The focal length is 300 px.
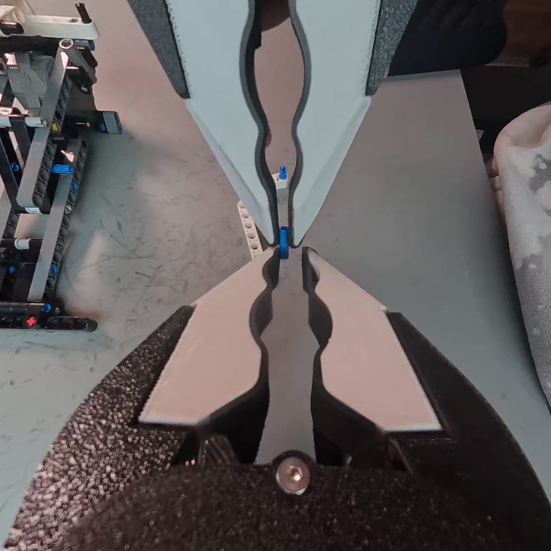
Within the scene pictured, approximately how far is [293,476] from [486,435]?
0.135ft

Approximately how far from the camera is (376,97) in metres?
0.252

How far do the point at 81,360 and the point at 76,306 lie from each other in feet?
0.107

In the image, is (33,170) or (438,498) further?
(33,170)

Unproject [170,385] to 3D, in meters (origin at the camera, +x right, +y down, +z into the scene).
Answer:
(-0.025, 0.026, 0.072)

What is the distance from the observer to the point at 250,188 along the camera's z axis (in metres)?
0.118

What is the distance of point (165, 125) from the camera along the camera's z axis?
24.2cm

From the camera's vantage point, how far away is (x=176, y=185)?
0.718ft

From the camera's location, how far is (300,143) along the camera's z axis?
107 mm

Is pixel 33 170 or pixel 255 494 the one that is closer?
pixel 255 494

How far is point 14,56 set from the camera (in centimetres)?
19.1

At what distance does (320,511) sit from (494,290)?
191 millimetres

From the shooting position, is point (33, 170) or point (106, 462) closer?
point (106, 462)

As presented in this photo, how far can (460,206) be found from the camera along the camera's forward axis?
0.678 feet

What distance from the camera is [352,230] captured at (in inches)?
7.91

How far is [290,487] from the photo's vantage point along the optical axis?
51mm

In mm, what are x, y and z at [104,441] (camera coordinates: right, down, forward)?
(-34, 33, 61)

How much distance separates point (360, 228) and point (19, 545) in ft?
0.647

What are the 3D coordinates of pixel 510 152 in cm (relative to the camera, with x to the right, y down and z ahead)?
(16.2, -8.5, 19.8)

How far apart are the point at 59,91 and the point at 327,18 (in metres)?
0.177

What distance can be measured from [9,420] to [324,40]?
0.220 meters
